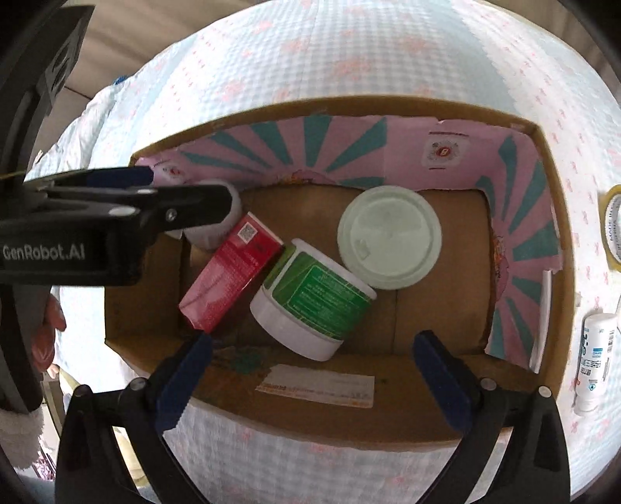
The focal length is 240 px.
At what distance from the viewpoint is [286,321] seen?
13.1 cm

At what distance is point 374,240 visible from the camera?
0.478 ft

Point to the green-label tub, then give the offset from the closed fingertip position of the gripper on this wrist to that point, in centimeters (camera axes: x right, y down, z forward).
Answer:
[314, 299], offset (0.1, -1.7, 0.0)

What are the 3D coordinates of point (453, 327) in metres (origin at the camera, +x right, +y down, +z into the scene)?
(0.112, 0.051, 0.159)

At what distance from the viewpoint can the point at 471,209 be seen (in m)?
0.16

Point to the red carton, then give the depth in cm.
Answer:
(229, 271), 17.4 cm

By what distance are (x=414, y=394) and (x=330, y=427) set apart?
0.173ft

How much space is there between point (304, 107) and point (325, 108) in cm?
1.2

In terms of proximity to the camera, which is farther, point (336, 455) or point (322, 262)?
point (336, 455)

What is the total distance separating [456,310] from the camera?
0.16 meters

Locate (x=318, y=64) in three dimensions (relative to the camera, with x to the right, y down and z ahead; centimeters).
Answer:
(0.9, -24.3, 21.7)

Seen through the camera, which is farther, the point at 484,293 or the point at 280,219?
the point at 280,219

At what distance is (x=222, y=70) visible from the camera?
267 millimetres

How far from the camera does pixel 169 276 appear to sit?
8.10 inches

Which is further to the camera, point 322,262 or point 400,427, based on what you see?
point 322,262

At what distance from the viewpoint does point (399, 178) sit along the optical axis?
0.528 feet

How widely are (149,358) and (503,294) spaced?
0.26 meters

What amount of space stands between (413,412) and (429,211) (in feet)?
0.39

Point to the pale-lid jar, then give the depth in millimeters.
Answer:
[388,237], 143 millimeters

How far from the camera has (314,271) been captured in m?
0.13

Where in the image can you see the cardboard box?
(388, 411)
